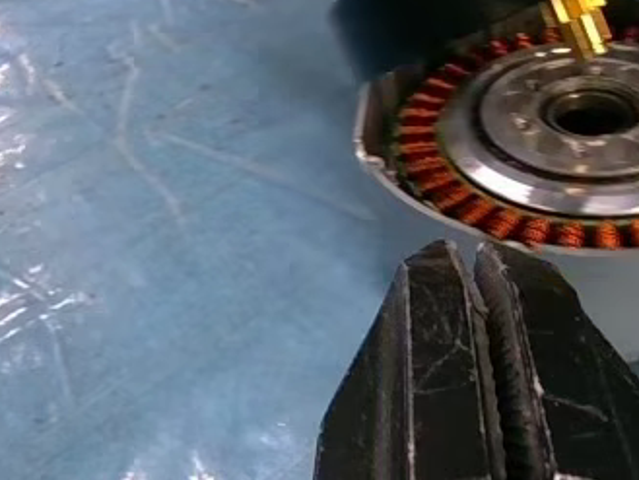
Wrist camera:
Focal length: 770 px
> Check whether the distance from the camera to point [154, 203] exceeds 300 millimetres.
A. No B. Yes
A. No
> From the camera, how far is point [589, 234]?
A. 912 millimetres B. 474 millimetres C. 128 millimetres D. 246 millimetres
C. 128 millimetres
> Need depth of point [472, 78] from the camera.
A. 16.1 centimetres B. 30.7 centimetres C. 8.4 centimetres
A. 16.1 centimetres
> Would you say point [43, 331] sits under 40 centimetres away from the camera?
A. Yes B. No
A. Yes
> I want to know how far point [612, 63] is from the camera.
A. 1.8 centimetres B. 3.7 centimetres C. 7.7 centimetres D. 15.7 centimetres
D. 15.7 centimetres
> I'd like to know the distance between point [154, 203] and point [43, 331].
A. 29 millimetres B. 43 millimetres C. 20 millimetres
B. 43 millimetres
